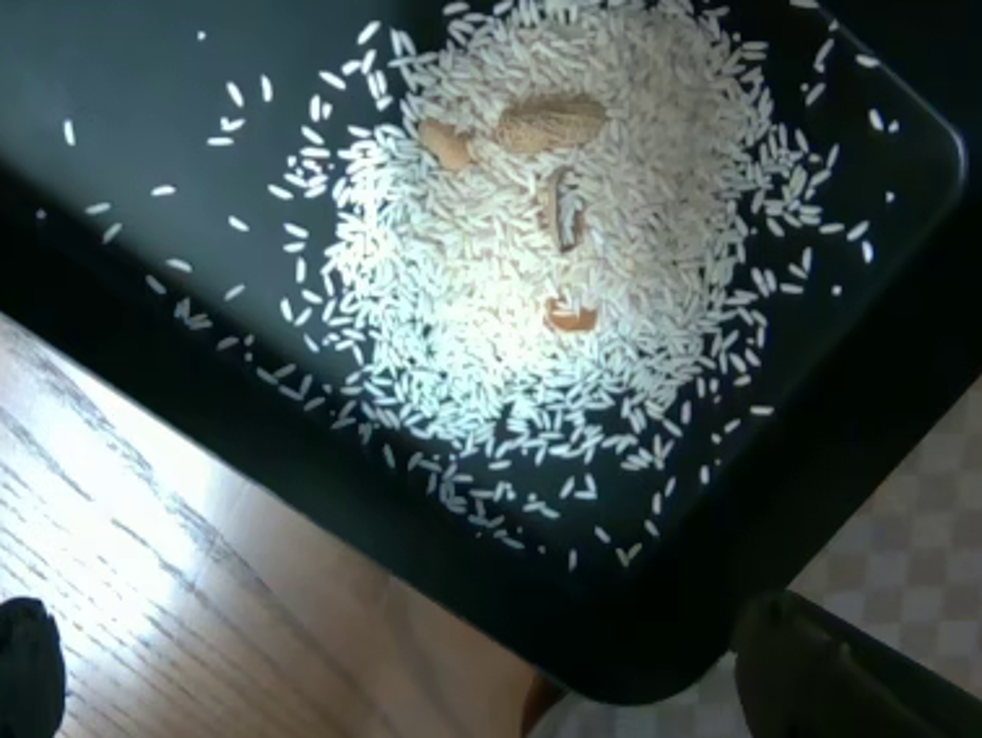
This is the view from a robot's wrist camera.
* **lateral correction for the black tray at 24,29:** 92 millimetres left.
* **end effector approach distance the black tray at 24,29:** 152 millimetres.
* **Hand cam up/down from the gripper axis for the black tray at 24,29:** Up.
